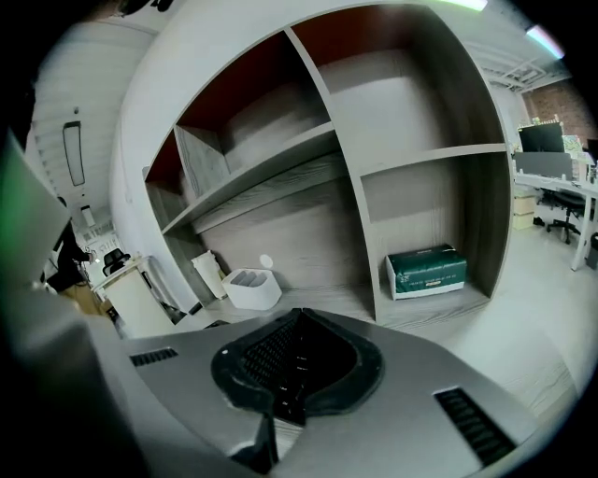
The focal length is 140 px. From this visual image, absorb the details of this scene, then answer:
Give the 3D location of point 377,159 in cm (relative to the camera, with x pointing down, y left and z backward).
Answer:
(-16.2, -15.6, -24.1)

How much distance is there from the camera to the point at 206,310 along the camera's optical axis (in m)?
0.460

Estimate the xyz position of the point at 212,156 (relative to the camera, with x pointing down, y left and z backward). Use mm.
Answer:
(-219, 231, -304)

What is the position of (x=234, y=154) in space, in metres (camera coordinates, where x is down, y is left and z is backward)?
(-0.232, 0.181, -0.330)

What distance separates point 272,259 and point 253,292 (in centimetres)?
11.4

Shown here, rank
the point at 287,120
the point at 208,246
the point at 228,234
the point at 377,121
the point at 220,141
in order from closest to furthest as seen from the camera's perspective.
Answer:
the point at 377,121
the point at 287,120
the point at 220,141
the point at 228,234
the point at 208,246

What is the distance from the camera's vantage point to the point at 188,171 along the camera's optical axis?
24.4cm

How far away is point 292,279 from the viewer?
16.93 inches

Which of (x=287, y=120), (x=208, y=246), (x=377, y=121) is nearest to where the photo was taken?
(x=377, y=121)

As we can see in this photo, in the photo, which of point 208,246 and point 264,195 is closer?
point 264,195

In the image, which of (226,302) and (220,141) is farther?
(226,302)

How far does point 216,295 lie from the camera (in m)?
0.509

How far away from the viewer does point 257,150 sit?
309mm

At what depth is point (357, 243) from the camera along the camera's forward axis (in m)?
0.322

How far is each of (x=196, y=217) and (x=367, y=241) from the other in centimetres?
50.5

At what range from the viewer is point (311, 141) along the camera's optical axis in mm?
166

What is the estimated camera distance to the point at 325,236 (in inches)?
13.49

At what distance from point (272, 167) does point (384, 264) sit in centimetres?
33.0

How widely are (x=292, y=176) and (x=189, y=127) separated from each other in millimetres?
299

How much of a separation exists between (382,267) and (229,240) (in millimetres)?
477

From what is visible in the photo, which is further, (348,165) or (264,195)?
(264,195)

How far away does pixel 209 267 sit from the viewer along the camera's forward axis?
47.5 centimetres

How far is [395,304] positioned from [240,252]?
47.1 centimetres
